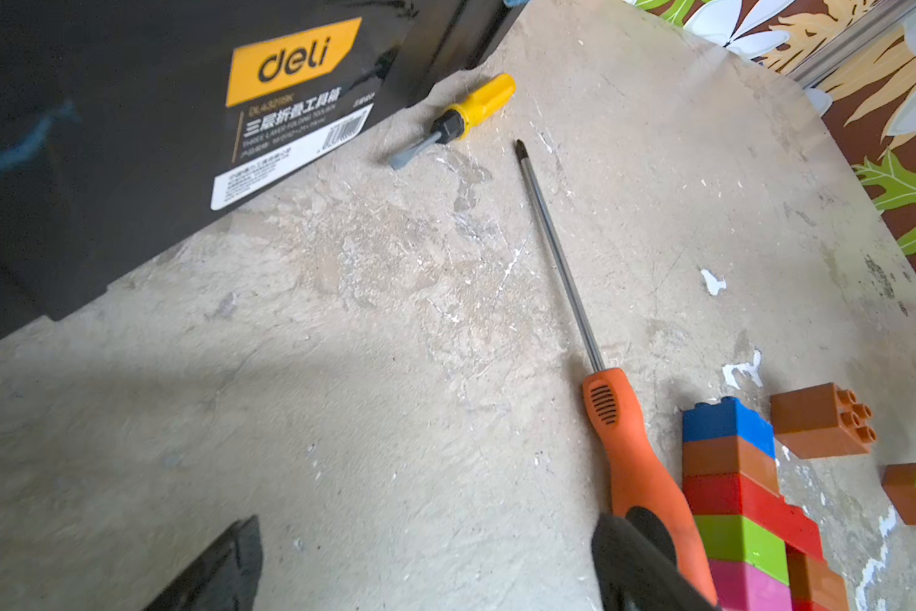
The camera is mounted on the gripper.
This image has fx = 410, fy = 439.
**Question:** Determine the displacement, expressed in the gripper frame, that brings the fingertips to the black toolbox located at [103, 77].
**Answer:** Left: 5.7cm, up: 8.9cm, forward: 1.8cm

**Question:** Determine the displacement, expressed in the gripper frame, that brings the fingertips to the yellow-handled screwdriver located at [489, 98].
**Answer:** Right: 3.4cm, up: 8.1cm, forward: 22.0cm

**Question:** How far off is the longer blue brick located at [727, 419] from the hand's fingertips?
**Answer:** 20.8cm

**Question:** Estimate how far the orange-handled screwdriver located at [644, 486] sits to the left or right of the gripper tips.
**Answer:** Right: 9.5cm

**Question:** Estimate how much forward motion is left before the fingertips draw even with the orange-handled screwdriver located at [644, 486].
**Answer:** 7.0cm

